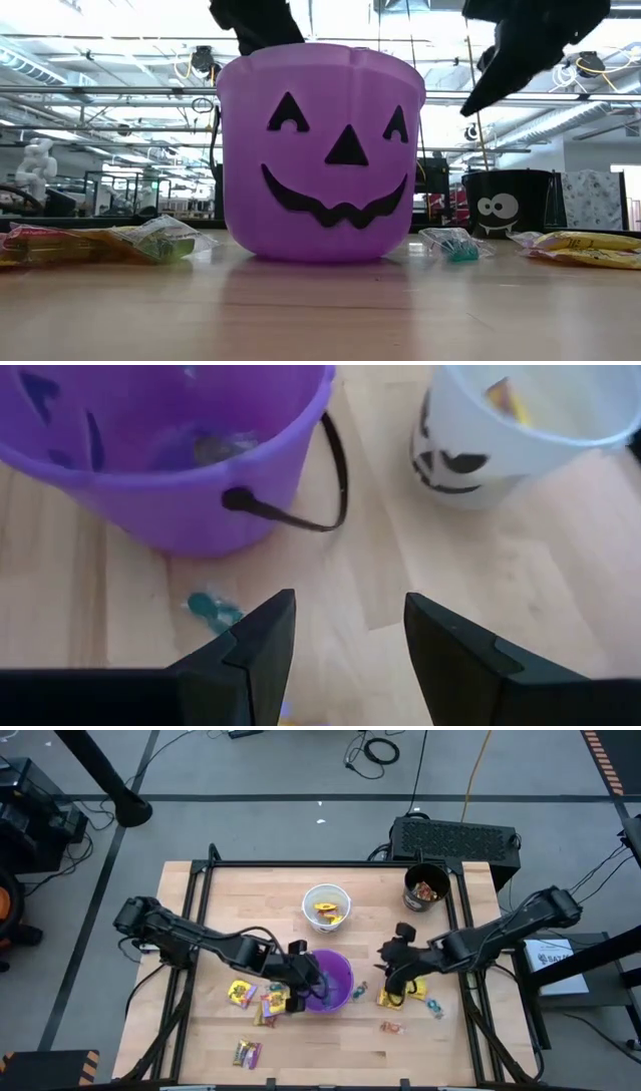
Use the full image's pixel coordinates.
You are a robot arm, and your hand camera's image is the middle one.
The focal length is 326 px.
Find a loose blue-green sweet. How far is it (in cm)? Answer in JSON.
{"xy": [208, 609], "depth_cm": 24.2}
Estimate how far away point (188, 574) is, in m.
0.25
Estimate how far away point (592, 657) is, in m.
0.27
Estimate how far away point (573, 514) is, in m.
0.32
